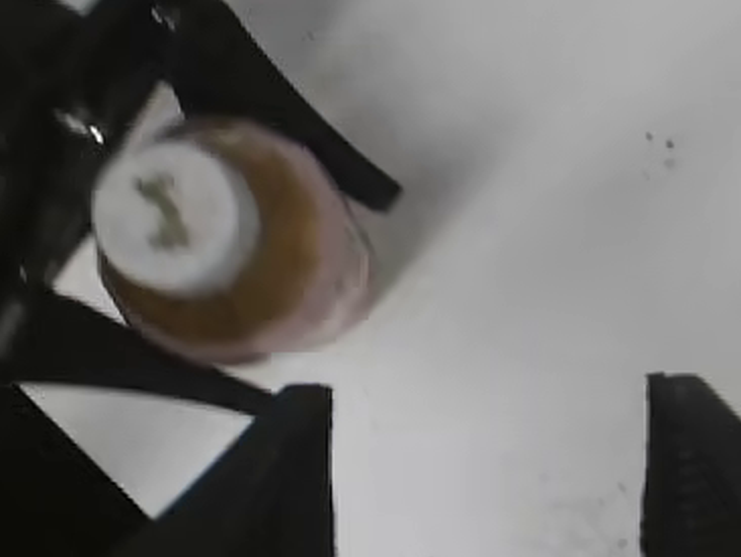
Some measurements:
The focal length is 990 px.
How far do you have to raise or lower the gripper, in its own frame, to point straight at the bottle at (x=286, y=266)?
3.4 centimetres down.
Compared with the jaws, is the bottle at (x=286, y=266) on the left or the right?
Left.
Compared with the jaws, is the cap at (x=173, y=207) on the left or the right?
Left.
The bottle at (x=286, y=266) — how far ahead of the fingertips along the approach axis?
12.9 centimetres.
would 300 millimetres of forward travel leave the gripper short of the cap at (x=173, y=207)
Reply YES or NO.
NO.
